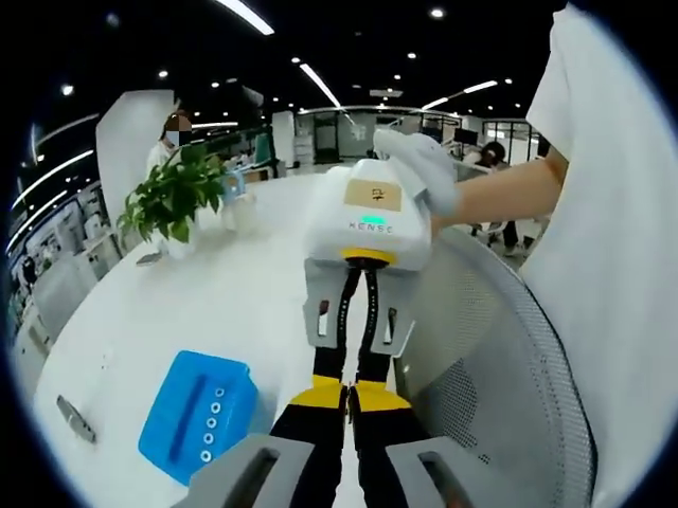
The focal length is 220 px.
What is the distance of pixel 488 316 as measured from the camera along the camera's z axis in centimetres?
22.0

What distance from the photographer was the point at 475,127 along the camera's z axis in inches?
161.75

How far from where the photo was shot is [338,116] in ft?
14.389

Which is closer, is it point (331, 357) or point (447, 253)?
point (331, 357)

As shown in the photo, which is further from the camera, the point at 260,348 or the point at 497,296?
the point at 260,348

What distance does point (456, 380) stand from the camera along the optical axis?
0.235m

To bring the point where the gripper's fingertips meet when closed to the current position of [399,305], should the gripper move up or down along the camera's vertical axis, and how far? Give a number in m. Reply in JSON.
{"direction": "up", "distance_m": 0.038}

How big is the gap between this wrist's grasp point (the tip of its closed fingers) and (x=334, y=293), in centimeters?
6.3

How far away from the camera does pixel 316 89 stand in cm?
336.0

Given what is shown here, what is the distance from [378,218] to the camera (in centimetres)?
10.1

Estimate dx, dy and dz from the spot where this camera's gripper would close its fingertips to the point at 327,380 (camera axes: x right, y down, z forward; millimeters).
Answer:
(-21, 18, 35)

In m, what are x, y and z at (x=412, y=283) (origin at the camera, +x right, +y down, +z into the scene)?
(0.043, 0.005, 0.153)

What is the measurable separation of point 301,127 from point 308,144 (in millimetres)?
501

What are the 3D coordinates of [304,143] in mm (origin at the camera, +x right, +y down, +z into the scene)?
(-1164, -3296, 4784)

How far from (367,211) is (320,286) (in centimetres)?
7.1

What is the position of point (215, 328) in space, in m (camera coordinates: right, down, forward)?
(-0.242, 0.094, 0.338)

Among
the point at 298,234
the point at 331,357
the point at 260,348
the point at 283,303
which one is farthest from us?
the point at 298,234

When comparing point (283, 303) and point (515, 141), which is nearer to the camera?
point (283, 303)

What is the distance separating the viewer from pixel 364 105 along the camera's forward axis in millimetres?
4199

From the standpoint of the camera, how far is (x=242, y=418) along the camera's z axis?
19.3 cm

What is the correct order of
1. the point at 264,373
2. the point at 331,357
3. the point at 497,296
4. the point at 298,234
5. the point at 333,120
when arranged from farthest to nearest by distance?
the point at 333,120, the point at 298,234, the point at 264,373, the point at 497,296, the point at 331,357

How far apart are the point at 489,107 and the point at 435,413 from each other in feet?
19.531

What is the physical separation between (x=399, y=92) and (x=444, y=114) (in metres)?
1.272

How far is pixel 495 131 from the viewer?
382.4 centimetres

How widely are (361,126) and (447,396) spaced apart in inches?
224.55

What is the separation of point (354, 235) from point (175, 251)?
0.727 meters

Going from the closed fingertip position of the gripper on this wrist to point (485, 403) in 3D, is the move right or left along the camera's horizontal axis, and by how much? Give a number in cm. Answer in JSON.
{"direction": "right", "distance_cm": 14.1}
